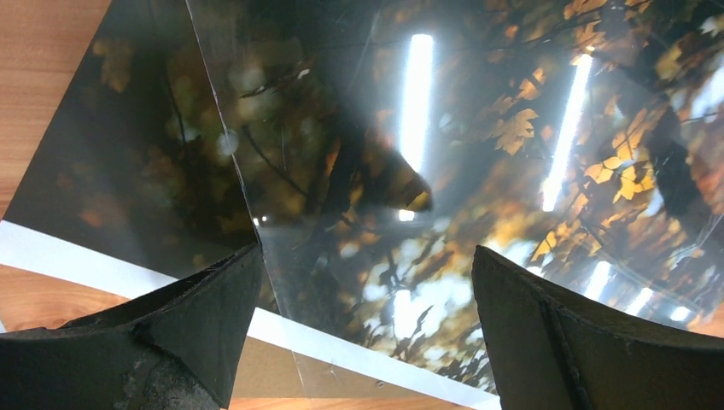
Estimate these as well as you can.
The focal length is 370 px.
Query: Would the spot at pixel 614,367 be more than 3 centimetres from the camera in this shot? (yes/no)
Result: yes
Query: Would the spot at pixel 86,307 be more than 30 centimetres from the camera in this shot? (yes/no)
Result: no
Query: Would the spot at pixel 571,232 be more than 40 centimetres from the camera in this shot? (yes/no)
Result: no
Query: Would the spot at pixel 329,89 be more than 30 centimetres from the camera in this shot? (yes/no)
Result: no
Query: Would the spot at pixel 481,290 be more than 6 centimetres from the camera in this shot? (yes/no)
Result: yes
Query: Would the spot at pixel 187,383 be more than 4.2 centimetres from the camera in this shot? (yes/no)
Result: yes
